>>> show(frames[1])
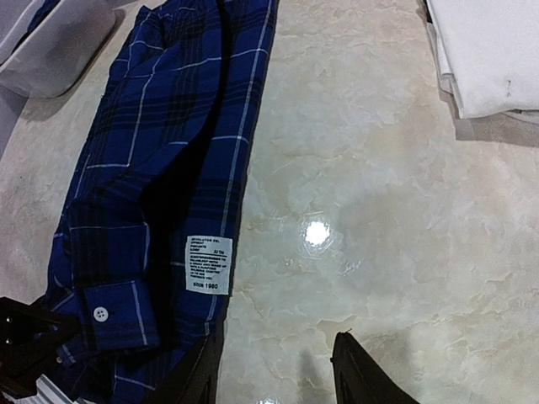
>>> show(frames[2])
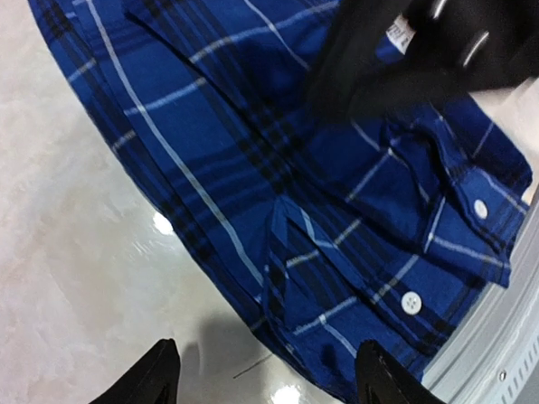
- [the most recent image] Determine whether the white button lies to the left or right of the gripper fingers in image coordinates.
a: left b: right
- b
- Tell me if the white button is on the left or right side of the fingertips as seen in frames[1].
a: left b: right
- a
